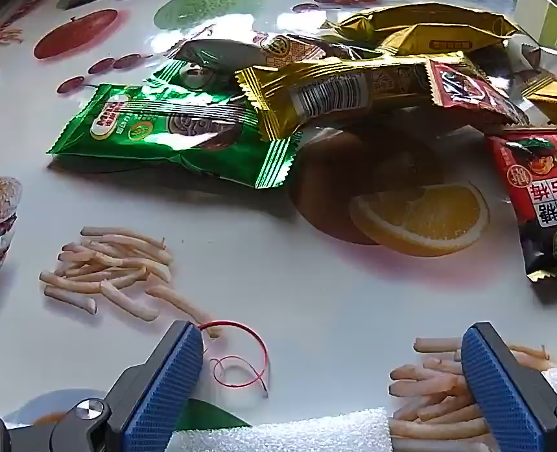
the fruit-printed tablecloth at (266,255) z-depth:
14.1 centimetres
distance camera to the spot at pixel (156,21):
27.4 centimetres
